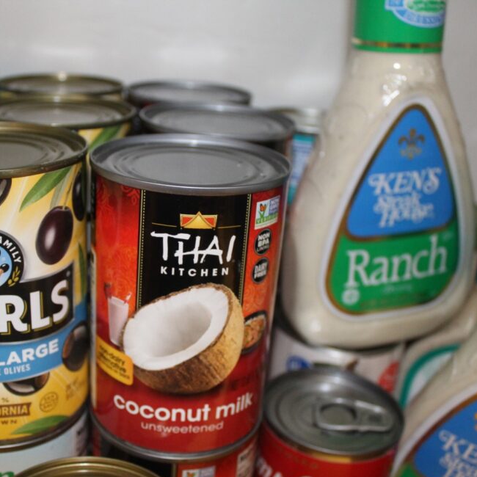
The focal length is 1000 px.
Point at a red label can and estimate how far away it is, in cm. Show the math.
Pixel: (183, 288)
Edges: (174, 452), (192, 136)
Apparent size = sqrt((192 - 174)^2 + (452 - 136)^2) = 317 px
Real size: about 12.1 cm
Depth = focal length * real size / apparent size = 1000 * 12.1 / 317 = 38.2 cm
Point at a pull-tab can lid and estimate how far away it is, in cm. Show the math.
Pixel: (332, 412)
Edges: (266, 398), (402, 428)
Apparent size = sqrt((402 - 266)^2 + (428 - 398)^2) = 139 px
Real size: about 6.2 cm
Depth = focal length * real size / apparent size = 1000 * 6.2 / 139 = 44.6 cm
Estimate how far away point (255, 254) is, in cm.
37.4
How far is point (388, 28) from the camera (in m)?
0.43
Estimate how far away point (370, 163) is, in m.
0.45
